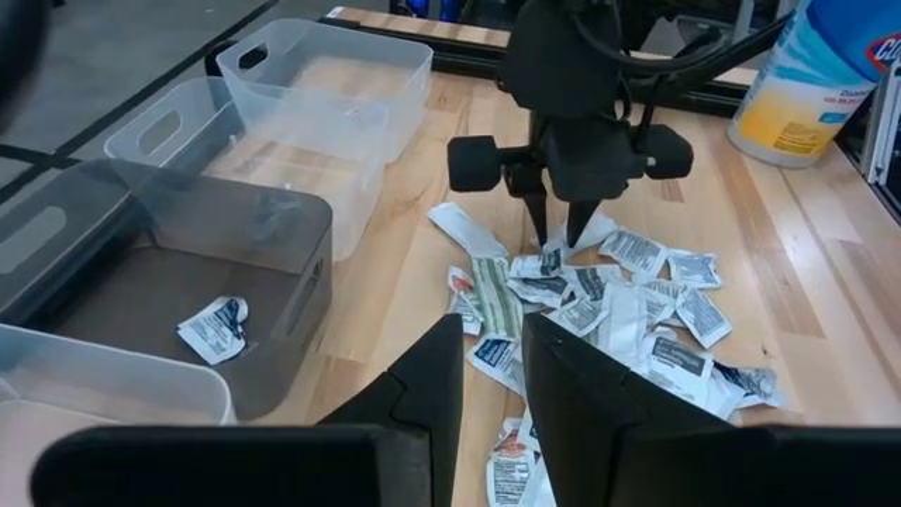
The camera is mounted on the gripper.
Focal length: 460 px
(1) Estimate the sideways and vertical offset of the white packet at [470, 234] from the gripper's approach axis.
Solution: right 0.5 cm, down 6.9 cm
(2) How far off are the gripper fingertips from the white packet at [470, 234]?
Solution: 31.8 cm
